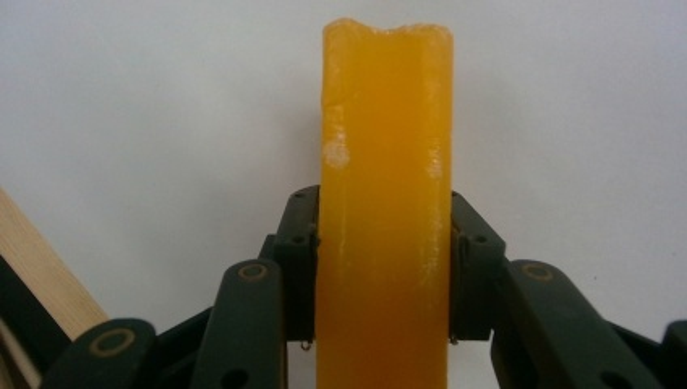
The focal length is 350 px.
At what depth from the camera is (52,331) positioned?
142 mm

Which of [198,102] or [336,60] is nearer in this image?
[336,60]

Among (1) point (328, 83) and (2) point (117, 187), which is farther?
(2) point (117, 187)

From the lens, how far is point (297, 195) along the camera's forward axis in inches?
4.11

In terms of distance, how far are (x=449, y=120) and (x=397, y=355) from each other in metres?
0.06

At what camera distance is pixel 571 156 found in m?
0.14

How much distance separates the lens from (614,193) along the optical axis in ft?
0.46

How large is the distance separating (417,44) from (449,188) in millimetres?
34

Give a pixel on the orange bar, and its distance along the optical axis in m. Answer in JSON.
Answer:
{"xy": [384, 201], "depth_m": 0.080}

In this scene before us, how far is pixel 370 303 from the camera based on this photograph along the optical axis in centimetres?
7.9

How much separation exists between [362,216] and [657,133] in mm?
138

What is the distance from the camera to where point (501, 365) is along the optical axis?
0.228ft

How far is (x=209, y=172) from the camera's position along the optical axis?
141 mm

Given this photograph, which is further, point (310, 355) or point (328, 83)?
point (310, 355)

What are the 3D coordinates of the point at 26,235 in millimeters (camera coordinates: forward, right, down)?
(142, -128, 17)

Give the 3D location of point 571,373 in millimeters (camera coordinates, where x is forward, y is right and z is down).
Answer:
(46, 30, 24)

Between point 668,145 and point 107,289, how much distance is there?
9.16 inches

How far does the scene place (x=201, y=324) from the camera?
0.07 meters
